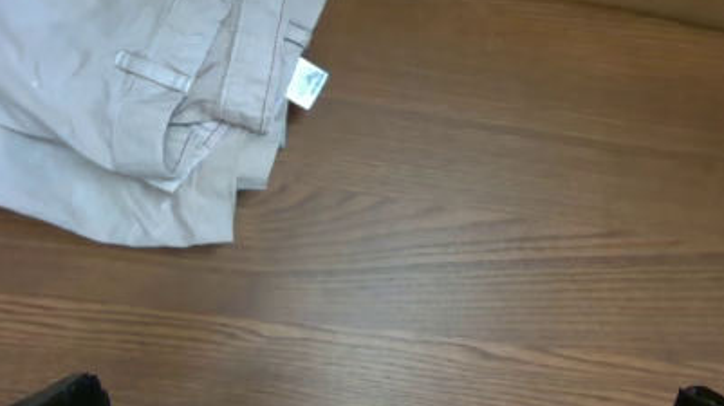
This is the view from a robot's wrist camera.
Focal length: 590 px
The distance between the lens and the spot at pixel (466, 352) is fifty-two centimetres.
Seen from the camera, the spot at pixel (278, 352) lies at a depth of fifty centimetres.
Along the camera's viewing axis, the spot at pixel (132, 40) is forty-three centimetres out.
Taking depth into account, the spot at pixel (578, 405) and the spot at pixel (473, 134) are twenty-seven centimetres apart.
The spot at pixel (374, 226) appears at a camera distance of fifty-four centimetres.
